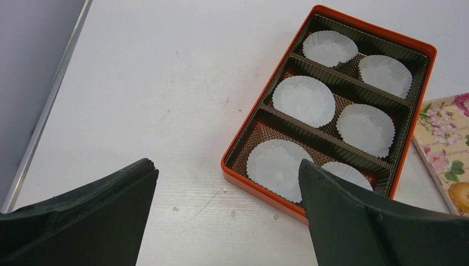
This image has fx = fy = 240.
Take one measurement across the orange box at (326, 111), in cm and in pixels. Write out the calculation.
Physical size ≈ 20.2 cm
Endpoints: (269, 79), (404, 155)
Size in the image = √((404 − 269)² + (155 − 79)²) = 155 px
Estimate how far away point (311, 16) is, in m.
0.396
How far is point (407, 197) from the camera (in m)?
0.330
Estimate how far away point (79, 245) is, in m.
0.077
